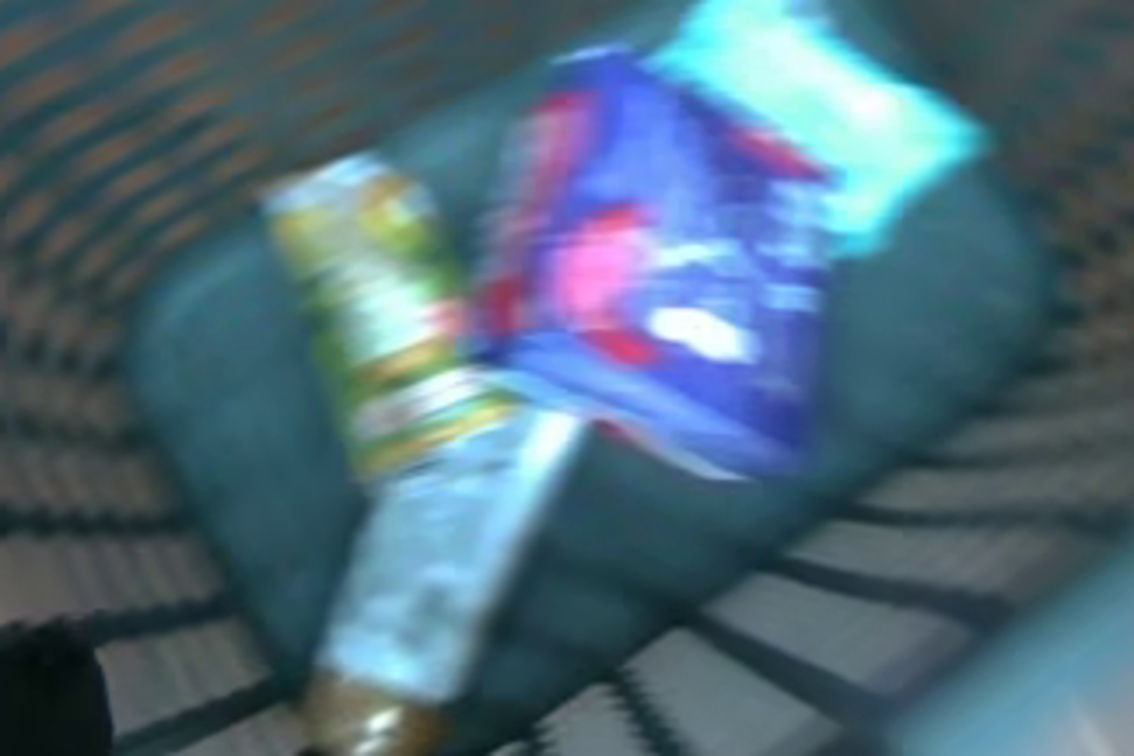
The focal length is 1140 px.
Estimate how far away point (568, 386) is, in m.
0.401
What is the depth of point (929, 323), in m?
0.490
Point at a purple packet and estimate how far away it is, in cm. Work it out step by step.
Position in the image: (652, 292)
Edges: (630, 433), (695, 96)
Apparent size = sqrt((695 - 630)^2 + (433 - 96)^2) = 343 px
Physical size: about 13.0 cm
Distance = focal length * physical size / apparent size = 1140 * 13.0 / 343 = 43.2 cm
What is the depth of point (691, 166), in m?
0.421
